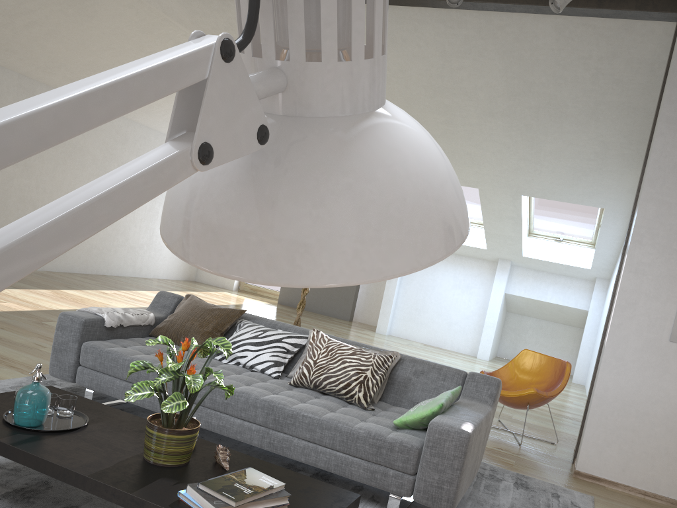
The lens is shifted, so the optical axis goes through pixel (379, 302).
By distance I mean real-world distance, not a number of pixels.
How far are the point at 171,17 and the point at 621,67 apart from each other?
4.86 metres

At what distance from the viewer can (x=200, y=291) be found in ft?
36.6

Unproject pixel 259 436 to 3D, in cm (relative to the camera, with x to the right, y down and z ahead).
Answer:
(-62, 69, 304)

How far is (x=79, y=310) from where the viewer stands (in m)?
3.62

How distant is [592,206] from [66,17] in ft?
22.6

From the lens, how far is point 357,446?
2852mm

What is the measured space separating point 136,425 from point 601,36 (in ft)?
15.7

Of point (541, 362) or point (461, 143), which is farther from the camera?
point (461, 143)

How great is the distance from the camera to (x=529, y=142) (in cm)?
668

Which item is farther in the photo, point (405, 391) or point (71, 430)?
point (405, 391)

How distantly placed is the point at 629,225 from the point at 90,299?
6.41m

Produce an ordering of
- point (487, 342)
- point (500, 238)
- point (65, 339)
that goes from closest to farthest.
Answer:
point (65, 339)
point (500, 238)
point (487, 342)

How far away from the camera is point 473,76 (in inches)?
235

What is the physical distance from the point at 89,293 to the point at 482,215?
18.4ft

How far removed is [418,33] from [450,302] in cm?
531

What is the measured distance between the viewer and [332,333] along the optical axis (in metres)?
9.12

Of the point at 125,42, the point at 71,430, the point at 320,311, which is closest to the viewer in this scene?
the point at 71,430

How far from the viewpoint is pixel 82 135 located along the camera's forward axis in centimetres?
942

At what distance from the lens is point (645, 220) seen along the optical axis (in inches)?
161

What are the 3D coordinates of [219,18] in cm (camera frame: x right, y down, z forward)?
(-174, -310, 641)

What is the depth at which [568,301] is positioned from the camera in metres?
9.58

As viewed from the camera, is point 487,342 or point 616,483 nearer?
point 616,483

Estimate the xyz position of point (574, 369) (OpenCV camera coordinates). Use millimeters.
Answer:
(3215, 1095, 9638)
